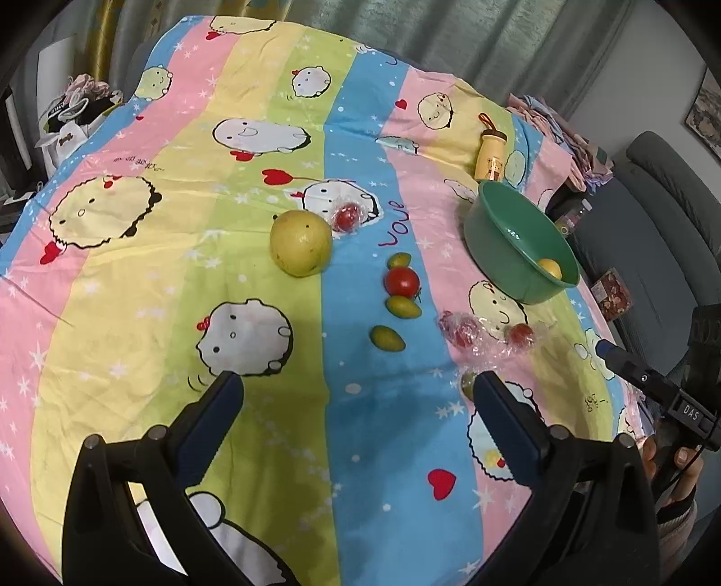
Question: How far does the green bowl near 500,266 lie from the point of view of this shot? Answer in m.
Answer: 0.316

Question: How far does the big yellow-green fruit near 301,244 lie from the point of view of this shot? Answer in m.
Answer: 0.214

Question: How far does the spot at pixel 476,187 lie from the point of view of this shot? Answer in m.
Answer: 0.541

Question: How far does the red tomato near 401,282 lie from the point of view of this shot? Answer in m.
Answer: 0.256

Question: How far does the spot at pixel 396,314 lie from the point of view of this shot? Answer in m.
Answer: 0.251

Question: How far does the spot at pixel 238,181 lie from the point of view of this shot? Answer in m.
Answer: 0.291

